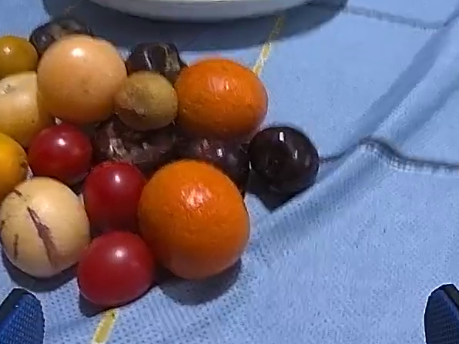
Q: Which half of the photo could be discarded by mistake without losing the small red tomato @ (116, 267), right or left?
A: right
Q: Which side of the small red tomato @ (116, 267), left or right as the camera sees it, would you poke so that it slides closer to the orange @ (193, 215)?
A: left
